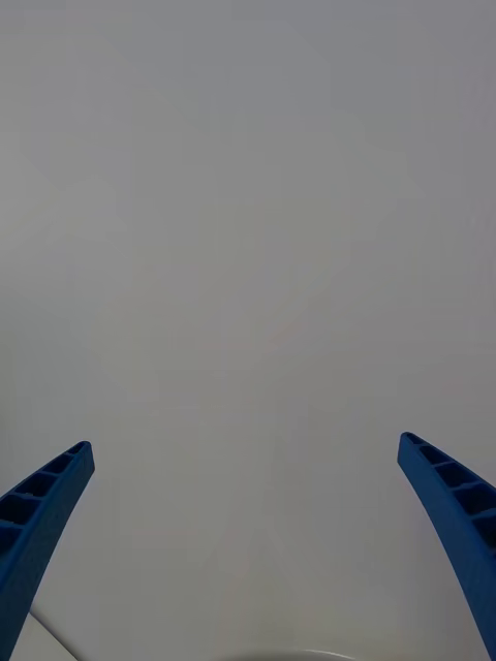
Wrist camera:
what is distance of point <320, 358> to the camera
Use mm. Number only.
330
What's nearer the camera in this picture, point <283, 129> or point <30, 46>?
point <283, 129>
Please tell me the depth of point <207, 190> as seen from the camera. Use mm. Number only.
369
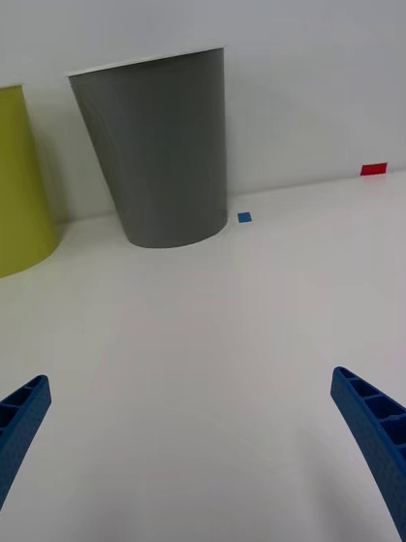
what is distance of point <229, 72> to the camera
Use mm. Number only.
571
What's nearer the camera in this picture, point <149, 453> or point <95, 343>?
point <149, 453>
Please tell me the depth of point <77, 490> as seen from the camera. Use mm. Number only.
234
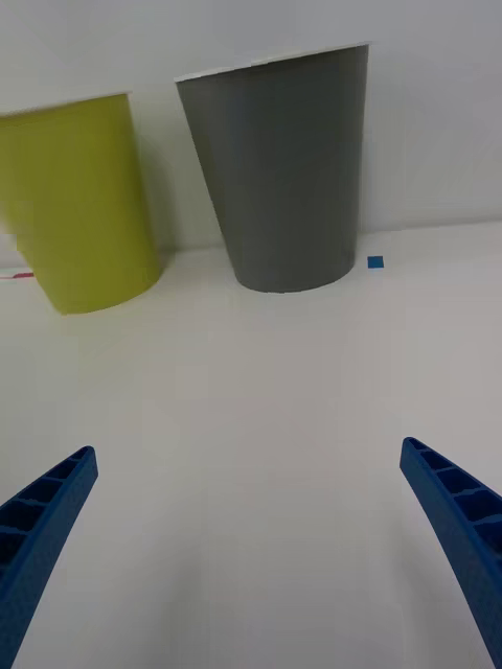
what is distance of point <325, 649> to the camera
Use mm. Number only.
182
What's nearer the camera in this picture, point <121, 378> or point <474, 218>?
point <121, 378>
Please tell me the depth of point <425, 397> as seen from the camera. Use mm. Number only.
304
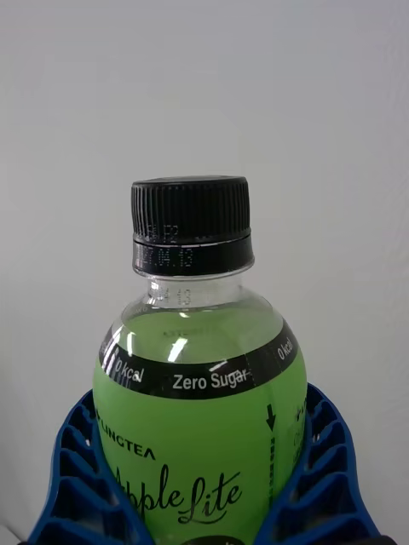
what is distance of point <27, 476> to the camera
Use mm. Number only.
527
What's nearer the camera in this picture, point <23, 503> or point <29, 312>?
point <29, 312>
Please tell me the depth of point <39, 407> as seen from the camera. Use mm. Number only.
443
